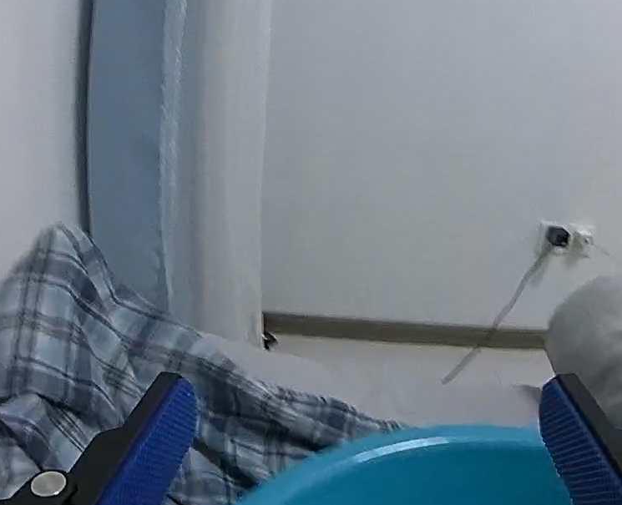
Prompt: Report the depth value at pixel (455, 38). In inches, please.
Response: Close to 45.4 in.

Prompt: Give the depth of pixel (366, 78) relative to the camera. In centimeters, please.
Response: The camera is 121.4 cm from pixel (366, 78).

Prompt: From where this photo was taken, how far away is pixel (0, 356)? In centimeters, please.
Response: It's 31.9 cm away.

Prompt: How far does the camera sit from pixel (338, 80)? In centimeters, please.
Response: It's 122.3 cm away.

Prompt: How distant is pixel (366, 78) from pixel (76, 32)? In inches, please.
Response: Approximately 29.4 in.

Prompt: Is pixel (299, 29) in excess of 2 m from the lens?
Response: No.

